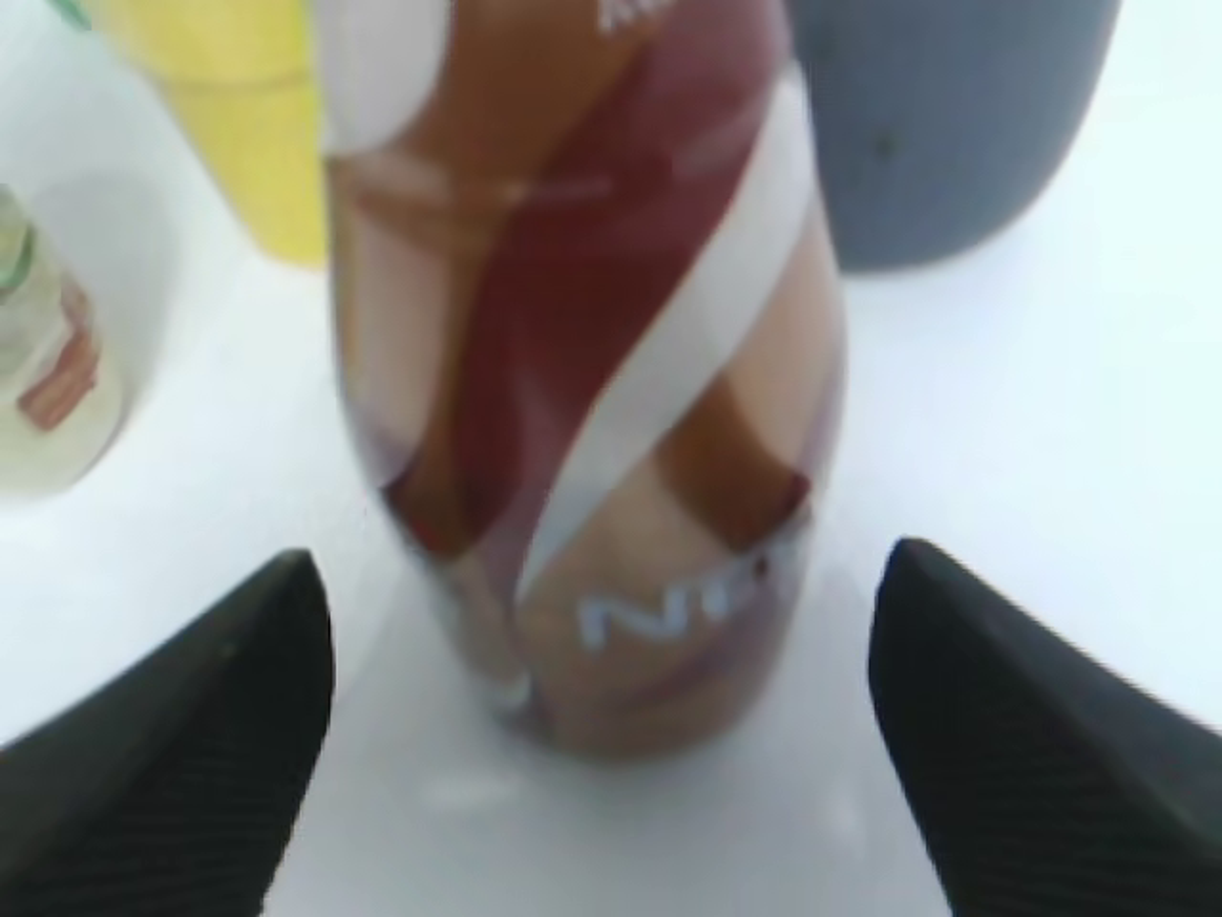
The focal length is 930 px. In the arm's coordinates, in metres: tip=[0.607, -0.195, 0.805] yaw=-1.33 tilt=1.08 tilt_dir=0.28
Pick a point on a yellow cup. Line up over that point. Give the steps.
Yellow cup: at (231, 62)
Spot straight below the gripper: (618, 716)
Offset right in the picture ≈ -0.062 m
Offset up in the picture ≈ 0.096 m
Picture right, in the arm's axes = (cos(yaw), sin(yaw)) = (cos(-1.33), sin(-1.33)) = (0.238, -0.971)
Picture up, in the arm's axes = (-sin(yaw), cos(yaw)) = (0.971, 0.238)
Move = offset right × picture right + offset up × picture up = -0.062 × (0.238, -0.971) + 0.096 × (0.971, 0.238) = (0.078, 0.083) m
Goal = tip + move = (0.607, -0.195) + (0.078, 0.083) = (0.685, -0.112) m
Length of the move = √(0.078² + 0.083²) = 0.114 m
Already lined up (within 0.02 m)? 0.114 ≥ 0.02, so no
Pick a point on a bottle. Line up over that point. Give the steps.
Bottle: at (62, 390)
Spot straight below the gripper: (618, 716)
Offset right in the picture ≈ -0.097 m
Offset up in the picture ≈ 0.054 m
Picture right, in the arm's axes = (cos(yaw), sin(yaw)) = (cos(-1.33), sin(-1.33)) = (0.238, -0.971)
Picture up, in the arm's axes = (-sin(yaw), cos(yaw)) = (0.971, 0.238)
Move = offset right × picture right + offset up × picture up = -0.097 × (0.238, -0.971) + 0.054 × (0.971, 0.238) = (0.029, 0.107) m
Goal = tip + move = (0.607, -0.195) + (0.029, 0.107) = (0.636, -0.088) m
Length of the move = √(0.029² + 0.107²) = 0.111 m
Already lined up (within 0.02 m)? 0.111 ≥ 0.02, so no
